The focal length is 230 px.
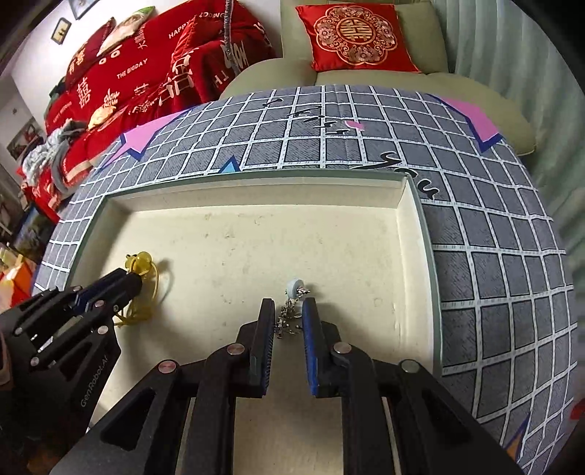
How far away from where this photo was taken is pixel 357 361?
6.6 cm

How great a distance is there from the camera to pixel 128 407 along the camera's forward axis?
40 millimetres

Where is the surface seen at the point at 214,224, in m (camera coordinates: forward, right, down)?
(0.175, -0.059, -0.020)

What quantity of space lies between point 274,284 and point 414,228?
0.096m

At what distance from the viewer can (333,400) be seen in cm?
10.3

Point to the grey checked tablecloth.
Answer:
(494,256)

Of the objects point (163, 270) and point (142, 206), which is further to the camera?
point (142, 206)

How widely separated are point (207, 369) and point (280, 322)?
0.071 meters

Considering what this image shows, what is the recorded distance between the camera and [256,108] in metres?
0.274

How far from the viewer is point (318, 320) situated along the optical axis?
0.093 metres

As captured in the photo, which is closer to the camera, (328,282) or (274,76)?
(328,282)

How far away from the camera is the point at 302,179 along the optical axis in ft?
0.490

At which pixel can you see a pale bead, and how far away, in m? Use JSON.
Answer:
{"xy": [294, 287], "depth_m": 0.132}

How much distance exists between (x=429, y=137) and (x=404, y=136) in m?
0.035

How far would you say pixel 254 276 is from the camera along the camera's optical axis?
0.148m

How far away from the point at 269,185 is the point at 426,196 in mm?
131

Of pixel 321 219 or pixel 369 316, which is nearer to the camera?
pixel 369 316

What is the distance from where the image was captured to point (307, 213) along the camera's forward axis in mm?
166

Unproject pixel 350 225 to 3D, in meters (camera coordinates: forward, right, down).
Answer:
(0.156, 0.046, -0.017)
